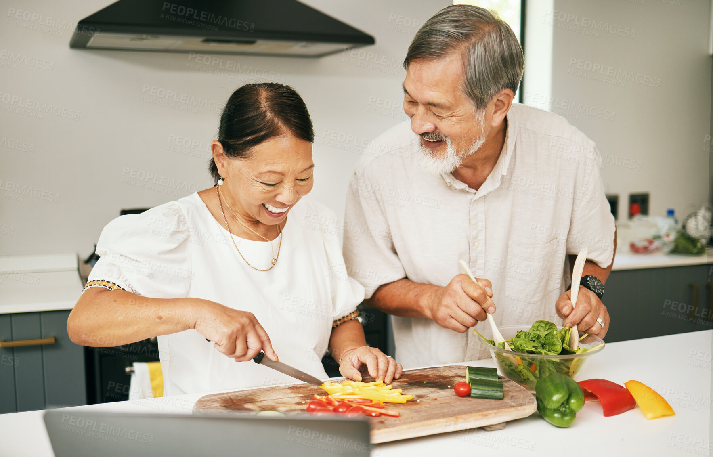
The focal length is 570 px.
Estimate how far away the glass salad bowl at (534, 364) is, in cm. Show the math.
Edges: (479, 340), (589, 357)
Physical size ~ 21.8 cm
Size in the image = sqrt((589 - 479)**2 + (357 - 340)**2) = 111 px
Depth = focal length * physical size / size in the image = 570 * 21.8 / 111 = 111.9 cm
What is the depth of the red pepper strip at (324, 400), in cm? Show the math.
Edges: (314, 395), (338, 404)
Physical size ~ 4.6 cm
Size in the image = sqrt((338 - 314)**2 + (404 - 395)**2) = 26 px
Depth = focal length * physical size / size in the image = 570 * 4.6 / 26 = 100.8 cm
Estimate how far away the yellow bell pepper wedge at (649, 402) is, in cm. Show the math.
Edges: (624, 382), (674, 414)
Physical size ~ 10.9 cm
Size in the image = sqrt((674 - 624)**2 + (414 - 382)**2) = 59 px
Depth = focal length * physical size / size in the image = 570 * 10.9 / 59 = 105.3 cm
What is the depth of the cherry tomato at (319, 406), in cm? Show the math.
Edges: (306, 407), (333, 407)
Physical size ~ 4.6 cm
Size in the image = 333 - 306 = 27 px
Depth = focal length * physical size / size in the image = 570 * 4.6 / 27 = 97.1 cm
